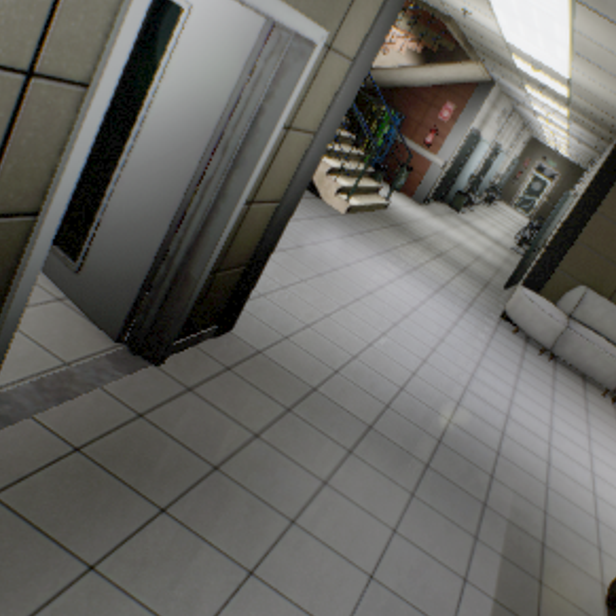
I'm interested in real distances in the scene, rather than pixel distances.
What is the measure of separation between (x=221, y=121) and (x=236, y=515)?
2.08 metres

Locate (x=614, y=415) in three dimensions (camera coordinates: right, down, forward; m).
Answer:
(4.16, 1.46, 8.58)

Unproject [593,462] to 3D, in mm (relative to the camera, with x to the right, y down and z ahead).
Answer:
(2970, 1605, 6593)

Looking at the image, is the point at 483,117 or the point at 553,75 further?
the point at 483,117

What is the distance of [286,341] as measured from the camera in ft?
18.2

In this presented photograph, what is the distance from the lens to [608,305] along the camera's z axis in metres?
9.56

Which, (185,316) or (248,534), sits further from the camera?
(185,316)

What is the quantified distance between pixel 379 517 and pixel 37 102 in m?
2.82

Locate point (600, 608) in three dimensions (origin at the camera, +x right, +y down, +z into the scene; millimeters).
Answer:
(1954, 2009, 4193)

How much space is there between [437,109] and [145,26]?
12912 mm

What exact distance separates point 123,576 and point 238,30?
2.71 meters

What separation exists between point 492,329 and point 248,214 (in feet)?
19.5

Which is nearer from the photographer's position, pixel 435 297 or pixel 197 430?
pixel 197 430

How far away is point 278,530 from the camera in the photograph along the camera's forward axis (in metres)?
3.45

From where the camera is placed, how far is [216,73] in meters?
3.79

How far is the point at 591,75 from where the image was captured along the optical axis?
23.8ft

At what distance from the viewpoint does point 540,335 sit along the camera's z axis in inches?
367

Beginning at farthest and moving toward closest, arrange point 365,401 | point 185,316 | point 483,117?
point 483,117 > point 365,401 > point 185,316

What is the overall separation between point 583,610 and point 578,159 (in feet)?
81.8

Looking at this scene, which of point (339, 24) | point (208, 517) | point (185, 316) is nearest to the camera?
point (208, 517)

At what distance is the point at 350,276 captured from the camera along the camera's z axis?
8102 millimetres

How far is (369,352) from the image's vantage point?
246 inches

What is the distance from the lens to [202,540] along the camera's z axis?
315cm
